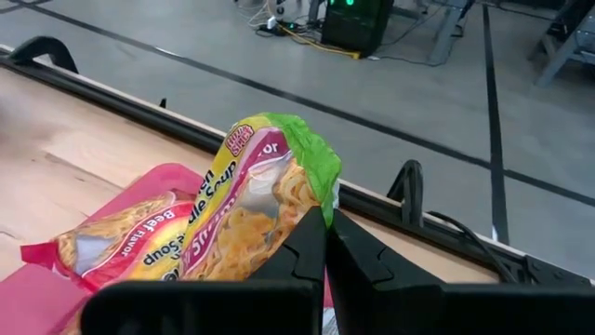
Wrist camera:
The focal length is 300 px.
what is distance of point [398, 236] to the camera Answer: 34.0 centimeters
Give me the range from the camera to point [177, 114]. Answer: 41.8 centimeters
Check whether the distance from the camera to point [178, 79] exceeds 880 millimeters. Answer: yes
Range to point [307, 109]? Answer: 200.7 centimeters
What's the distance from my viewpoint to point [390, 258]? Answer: 6.7 centimeters
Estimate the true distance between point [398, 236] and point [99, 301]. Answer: 34.0 centimeters
